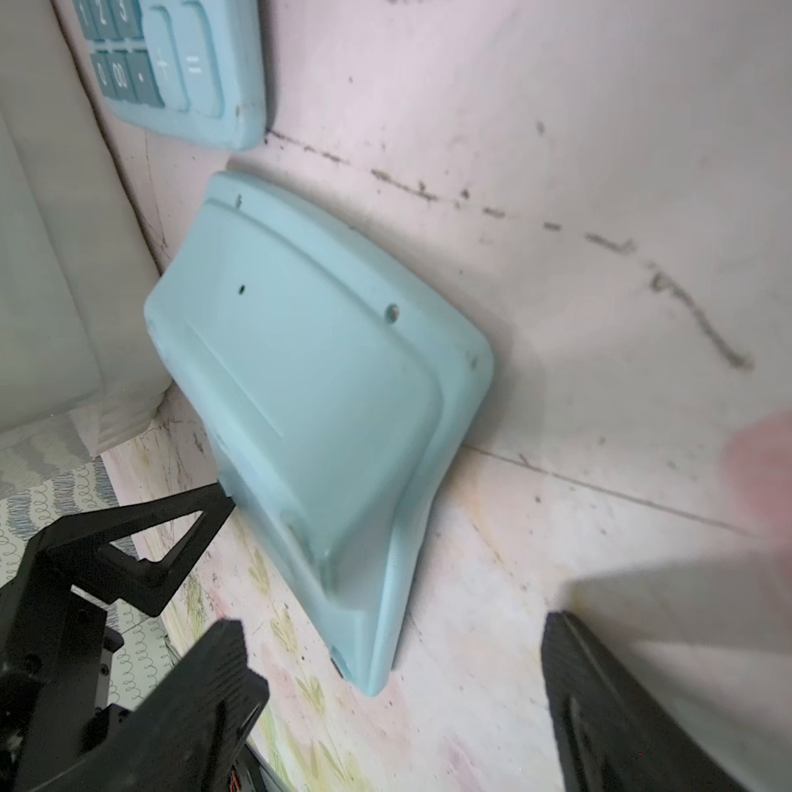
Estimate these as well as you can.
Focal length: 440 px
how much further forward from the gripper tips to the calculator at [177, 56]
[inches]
Close to 3.3 inches.
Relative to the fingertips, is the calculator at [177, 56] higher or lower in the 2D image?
In the 2D image, the calculator at [177, 56] appears higher than the fingertips.
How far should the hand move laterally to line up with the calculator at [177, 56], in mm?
59 millimeters left, approximately.
